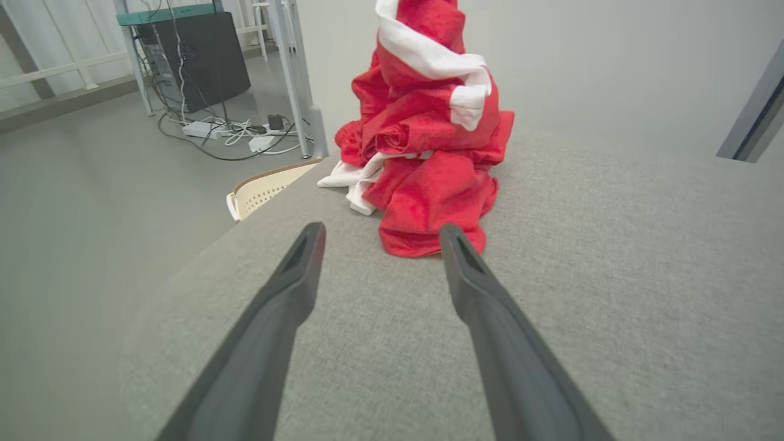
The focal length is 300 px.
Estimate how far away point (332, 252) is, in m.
0.238
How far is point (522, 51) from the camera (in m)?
0.614
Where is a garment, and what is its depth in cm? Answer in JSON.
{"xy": [429, 141], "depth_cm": 20.4}
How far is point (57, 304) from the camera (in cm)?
78.6
